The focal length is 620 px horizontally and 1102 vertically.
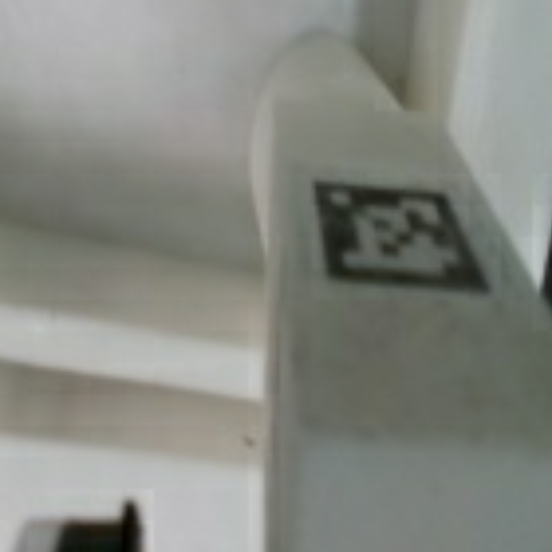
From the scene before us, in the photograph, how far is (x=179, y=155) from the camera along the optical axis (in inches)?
5.68

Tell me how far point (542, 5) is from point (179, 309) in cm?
8.2

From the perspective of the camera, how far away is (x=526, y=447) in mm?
64

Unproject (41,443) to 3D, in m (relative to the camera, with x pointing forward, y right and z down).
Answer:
(0.127, -0.047, 0.019)

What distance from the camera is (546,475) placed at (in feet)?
0.205

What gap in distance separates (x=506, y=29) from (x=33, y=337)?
99 mm

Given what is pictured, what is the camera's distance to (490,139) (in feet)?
0.413

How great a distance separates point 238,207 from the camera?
149 millimetres

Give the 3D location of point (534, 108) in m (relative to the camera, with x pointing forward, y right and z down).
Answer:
(0.126, 0.053, -0.019)

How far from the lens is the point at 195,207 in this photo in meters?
0.147

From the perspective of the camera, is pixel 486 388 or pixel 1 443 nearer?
pixel 486 388

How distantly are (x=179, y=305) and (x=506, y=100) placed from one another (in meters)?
0.072

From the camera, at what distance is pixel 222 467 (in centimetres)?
13.3

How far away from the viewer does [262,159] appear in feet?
0.463

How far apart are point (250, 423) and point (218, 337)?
1.5 centimetres

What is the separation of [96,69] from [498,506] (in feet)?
0.343

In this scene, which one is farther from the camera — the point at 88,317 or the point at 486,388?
the point at 88,317

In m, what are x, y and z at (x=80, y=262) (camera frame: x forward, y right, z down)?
(0.138, -0.043, -0.002)

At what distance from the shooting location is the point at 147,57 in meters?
0.139

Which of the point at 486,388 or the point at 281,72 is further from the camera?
the point at 281,72
